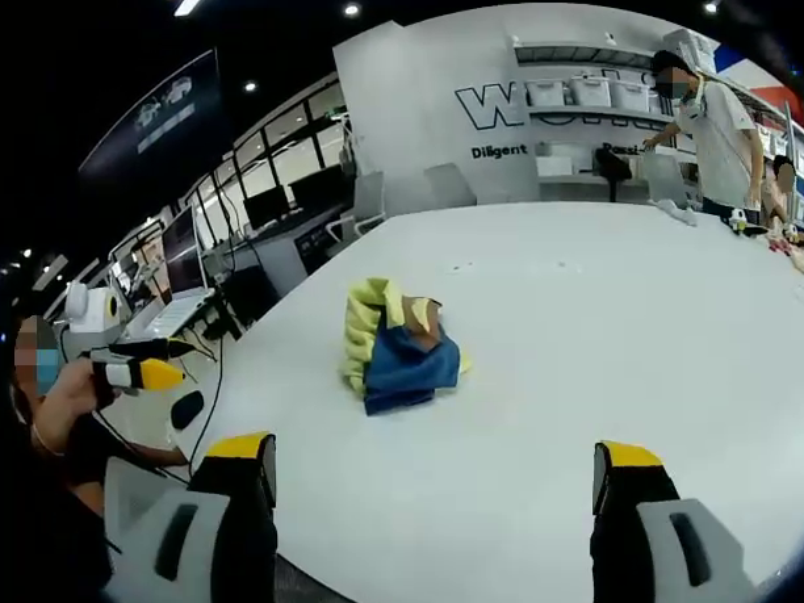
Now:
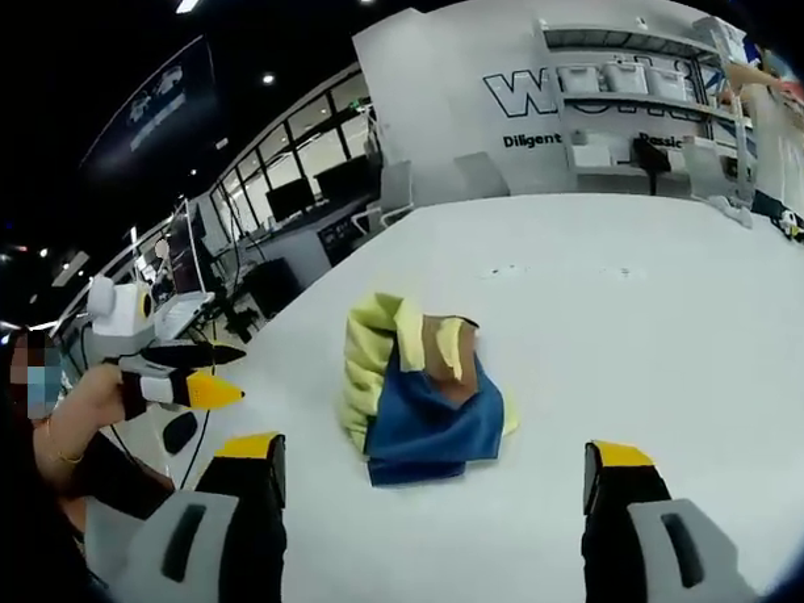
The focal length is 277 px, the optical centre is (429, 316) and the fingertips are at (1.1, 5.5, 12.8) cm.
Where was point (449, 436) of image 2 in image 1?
[422, 369]
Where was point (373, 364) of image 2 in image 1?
[367, 326]
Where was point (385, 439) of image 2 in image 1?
[379, 370]
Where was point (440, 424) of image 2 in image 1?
[415, 361]
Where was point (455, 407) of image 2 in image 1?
[425, 351]
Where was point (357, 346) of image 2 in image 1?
[356, 315]
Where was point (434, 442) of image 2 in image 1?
[412, 372]
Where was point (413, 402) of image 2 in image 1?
[396, 349]
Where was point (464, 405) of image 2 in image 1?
[431, 350]
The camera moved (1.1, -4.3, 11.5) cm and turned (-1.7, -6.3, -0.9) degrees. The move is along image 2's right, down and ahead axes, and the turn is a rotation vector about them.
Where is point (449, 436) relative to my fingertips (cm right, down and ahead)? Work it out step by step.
Same point in image 1: (422, 369)
Lens distortion: too large to triangulate
Estimated depth: about 20.5 cm
Right of the camera: about 1.7 cm
Down from the camera: about 9.5 cm
From the fingertips = (right, down, depth) - fingertips = (1.7, 9.5, 20.5) - (1.1, 5.5, 12.8) = (0.6, 4.0, 7.7) cm
Between the fingers? no
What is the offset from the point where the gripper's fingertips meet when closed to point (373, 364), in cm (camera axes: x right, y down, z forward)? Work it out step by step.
Same point in image 1: (367, 326)
Lens distortion: small
With the camera's turn undone = (367, 326) rotated by (1.7, 6.3, 0.9) degrees = (398, 317)
Shift in y = 317 - 364 = -47 px
Pixels from centre = 317 - 316 = 1 px
Depth = (focal length * move down - pixels from centre * move ahead) / shift = (277 * (-4.3) - 1 * 11.5) / (-47) = (-1191.1 - 11.5) / (-47) = -1202.6 / (-47) = 25.6 cm
Right of the camera: about -5.2 cm
Down from the camera: about 4.6 cm
From the fingertips = (right, down, depth) - fingertips = (-5.2, 4.6, 25.6) - (1.1, 5.5, 12.8) = (-6.3, -0.9, 12.8) cm
Between the fingers? no
